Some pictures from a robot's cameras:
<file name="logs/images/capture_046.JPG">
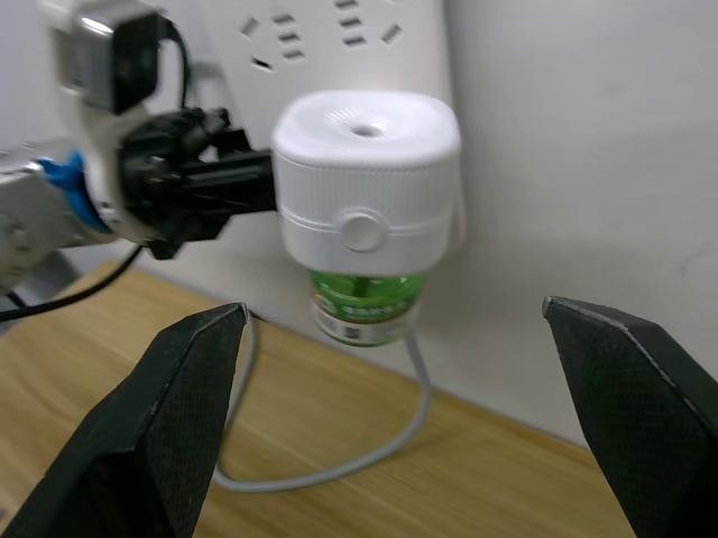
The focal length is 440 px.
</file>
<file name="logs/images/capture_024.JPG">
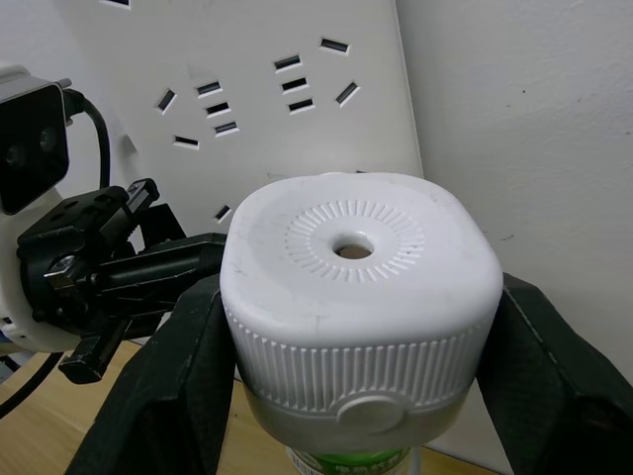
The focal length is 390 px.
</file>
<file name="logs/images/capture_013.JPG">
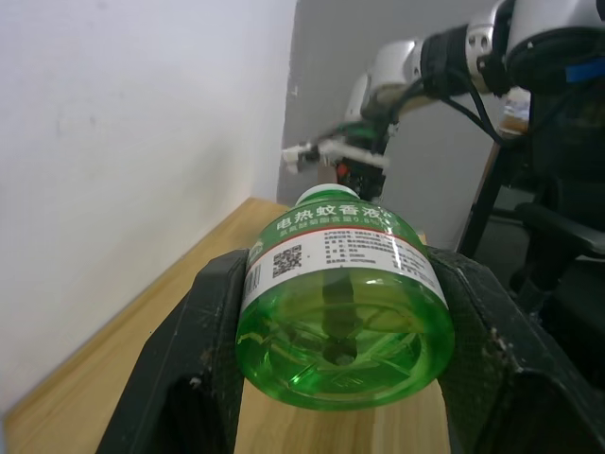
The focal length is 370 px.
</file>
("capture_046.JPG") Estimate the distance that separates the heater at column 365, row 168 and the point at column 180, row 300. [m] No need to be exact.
0.47 m

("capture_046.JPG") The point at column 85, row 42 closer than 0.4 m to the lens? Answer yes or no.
yes

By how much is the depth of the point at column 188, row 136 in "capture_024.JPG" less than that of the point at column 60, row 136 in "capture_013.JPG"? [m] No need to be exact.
0.12 m

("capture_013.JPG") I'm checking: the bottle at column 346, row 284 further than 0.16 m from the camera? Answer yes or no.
no

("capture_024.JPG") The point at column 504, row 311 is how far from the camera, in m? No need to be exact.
0.08 m

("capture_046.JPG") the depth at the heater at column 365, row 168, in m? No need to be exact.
0.11 m

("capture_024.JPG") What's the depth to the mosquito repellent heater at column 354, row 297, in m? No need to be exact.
0.07 m

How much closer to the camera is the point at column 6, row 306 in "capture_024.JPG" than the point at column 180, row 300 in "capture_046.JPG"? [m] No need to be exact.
0.39 m

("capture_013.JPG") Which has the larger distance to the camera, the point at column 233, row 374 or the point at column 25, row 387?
the point at column 25, row 387

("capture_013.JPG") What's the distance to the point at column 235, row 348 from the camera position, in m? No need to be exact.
0.07 m

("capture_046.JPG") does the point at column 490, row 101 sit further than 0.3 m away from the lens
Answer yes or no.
no

